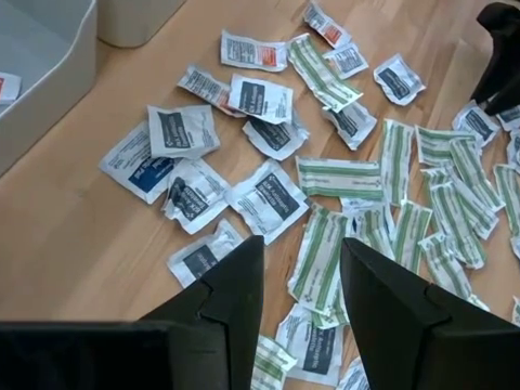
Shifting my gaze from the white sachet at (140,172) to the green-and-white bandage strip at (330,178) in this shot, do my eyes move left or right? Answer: Right
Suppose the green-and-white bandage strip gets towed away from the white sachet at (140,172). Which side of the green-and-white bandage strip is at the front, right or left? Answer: Right
